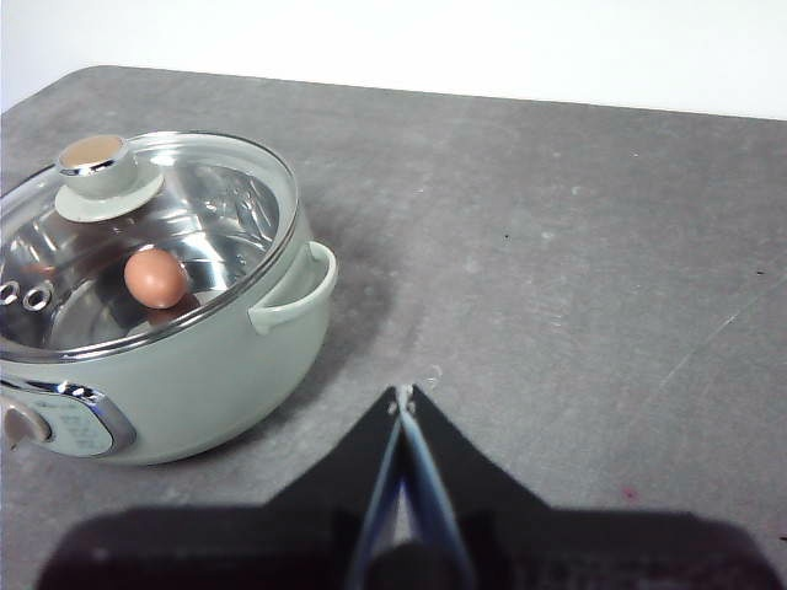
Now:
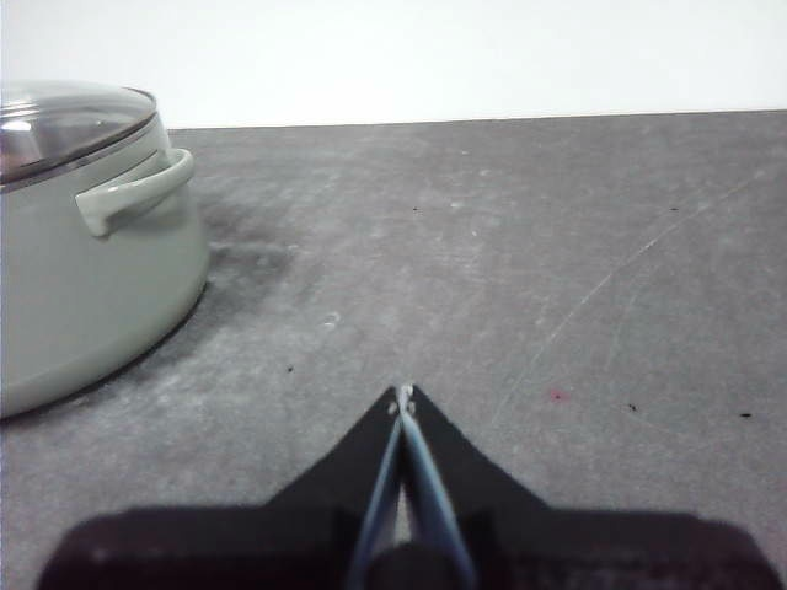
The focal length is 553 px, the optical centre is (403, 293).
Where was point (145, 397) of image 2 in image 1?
[289, 441]
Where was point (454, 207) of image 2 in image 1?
[545, 238]
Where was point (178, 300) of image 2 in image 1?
[312, 358]
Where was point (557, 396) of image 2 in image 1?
[630, 494]
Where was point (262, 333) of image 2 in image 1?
[376, 382]
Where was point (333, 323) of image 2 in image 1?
[436, 379]
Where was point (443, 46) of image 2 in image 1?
[546, 26]
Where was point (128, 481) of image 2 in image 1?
hidden
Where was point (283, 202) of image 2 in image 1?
[380, 208]
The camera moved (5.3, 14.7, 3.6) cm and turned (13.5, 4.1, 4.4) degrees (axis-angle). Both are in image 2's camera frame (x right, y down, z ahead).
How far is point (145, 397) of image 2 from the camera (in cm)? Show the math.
In image 1: (289, 441)
Lens distortion: small
With the camera's turn undone = (289, 441) rotated by (-13.5, -4.1, -4.4) degrees = (252, 609)
Parallax in y = 609 - 397 = 212 px
Pixels from centre = 609 - 293 = 316 px
Depth = (focal length * move down - pixels from centre * move ahead) / parallax = (553 * 14.7 - 316 * 3.6) / 212 = (8129.1 - 1137.6) / 212 = 6991.5 / 212 = 33.0 cm
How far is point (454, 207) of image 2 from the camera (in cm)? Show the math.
In image 1: (545, 238)
Lens distortion: small
With the camera's turn undone = (545, 238) rotated by (-13.5, -4.1, -4.4) degrees = (504, 360)
Parallax in y = 360 - 207 = 153 px
Pixels from centre = 360 - 293 = 67 px
Depth = (focal length * move down - pixels from centre * move ahead) / parallax = (553 * 14.7 - 67 * 3.6) / 153 = (8129.1 - 241.2) / 153 = 7887.9 / 153 = 51.6 cm
